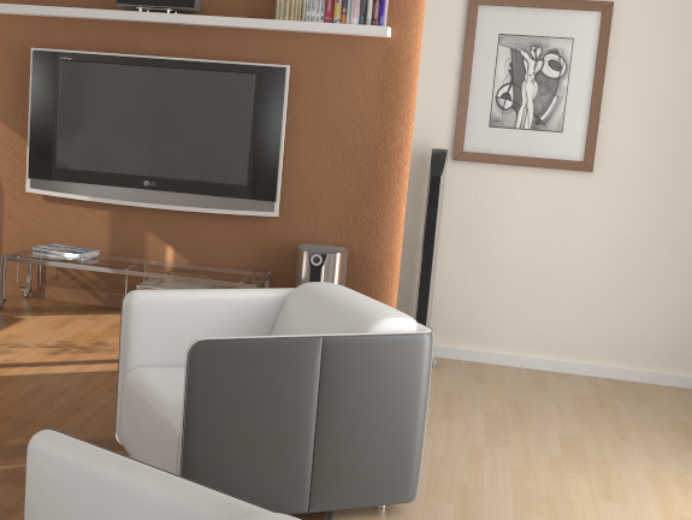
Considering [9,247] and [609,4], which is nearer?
[609,4]

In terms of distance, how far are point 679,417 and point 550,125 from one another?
5.35 feet

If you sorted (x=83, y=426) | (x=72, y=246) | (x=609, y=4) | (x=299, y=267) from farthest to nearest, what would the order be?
(x=72, y=246) → (x=299, y=267) → (x=609, y=4) → (x=83, y=426)

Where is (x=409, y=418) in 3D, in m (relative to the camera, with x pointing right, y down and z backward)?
(0.21, 0.54, -3.69)

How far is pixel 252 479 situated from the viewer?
3.45m

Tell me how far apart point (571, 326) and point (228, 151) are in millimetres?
2175

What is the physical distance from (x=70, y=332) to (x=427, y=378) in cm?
279

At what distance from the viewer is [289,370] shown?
11.3 feet

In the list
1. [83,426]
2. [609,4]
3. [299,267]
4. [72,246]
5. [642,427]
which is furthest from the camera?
[72,246]

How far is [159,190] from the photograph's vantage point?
249 inches

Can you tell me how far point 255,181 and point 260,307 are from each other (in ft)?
7.25

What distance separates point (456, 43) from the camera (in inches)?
229

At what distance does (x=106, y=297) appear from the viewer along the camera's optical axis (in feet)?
21.5

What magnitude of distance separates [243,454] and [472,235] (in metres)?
2.86

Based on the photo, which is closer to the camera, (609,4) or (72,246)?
(609,4)

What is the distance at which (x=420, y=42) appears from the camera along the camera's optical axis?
20.0ft

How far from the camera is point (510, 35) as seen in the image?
5776 mm

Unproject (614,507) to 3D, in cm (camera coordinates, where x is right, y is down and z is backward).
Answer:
(99, 91, -407)

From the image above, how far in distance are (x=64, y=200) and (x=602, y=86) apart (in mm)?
3220

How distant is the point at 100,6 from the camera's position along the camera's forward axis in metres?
6.29

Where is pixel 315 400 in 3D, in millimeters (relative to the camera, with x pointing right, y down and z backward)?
(-100, 459, -3508)

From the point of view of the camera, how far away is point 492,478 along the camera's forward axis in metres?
4.24

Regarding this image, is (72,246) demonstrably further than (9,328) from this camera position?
Yes
